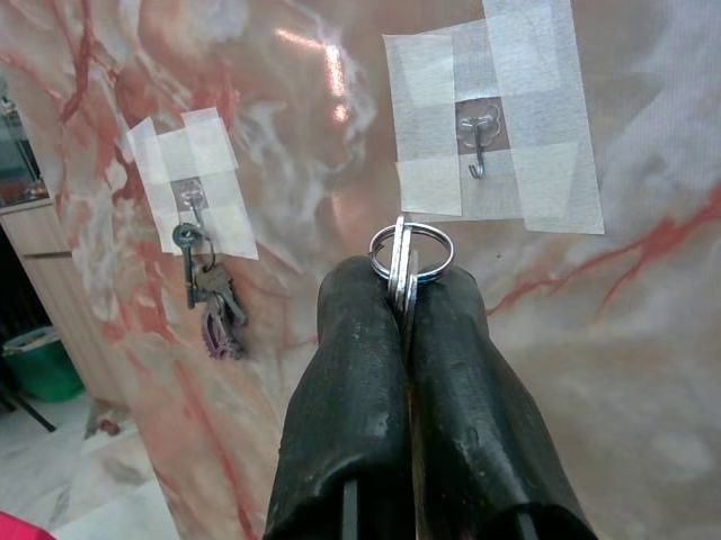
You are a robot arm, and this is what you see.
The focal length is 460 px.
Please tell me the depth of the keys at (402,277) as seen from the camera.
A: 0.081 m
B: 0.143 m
A: 0.081 m
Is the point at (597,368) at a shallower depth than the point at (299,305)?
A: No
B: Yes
B: Yes
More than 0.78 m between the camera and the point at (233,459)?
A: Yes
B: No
B: No
